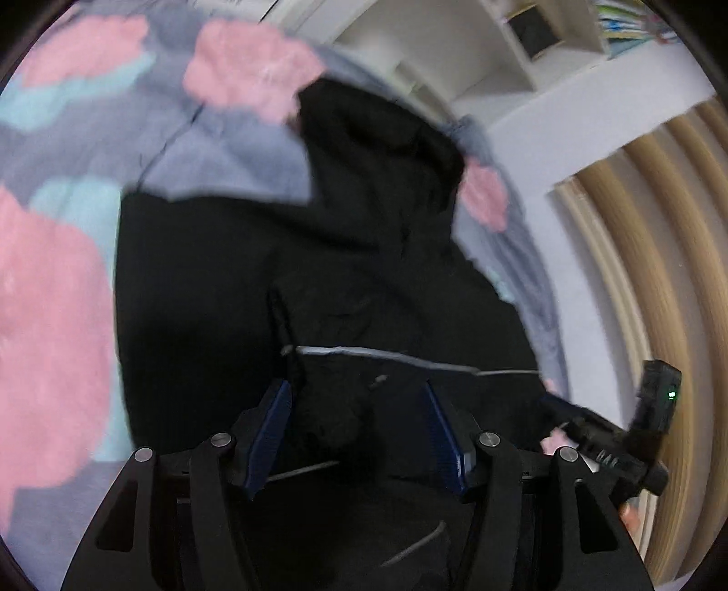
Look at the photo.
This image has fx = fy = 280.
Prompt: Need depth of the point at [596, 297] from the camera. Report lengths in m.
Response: 0.50 m

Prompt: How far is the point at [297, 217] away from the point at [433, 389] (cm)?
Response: 15 cm

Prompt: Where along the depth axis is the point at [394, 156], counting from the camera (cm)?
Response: 35 cm

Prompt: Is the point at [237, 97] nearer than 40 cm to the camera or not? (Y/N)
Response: Y

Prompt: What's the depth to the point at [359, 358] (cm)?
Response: 20 cm

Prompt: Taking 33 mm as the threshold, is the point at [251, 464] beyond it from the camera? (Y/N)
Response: Y

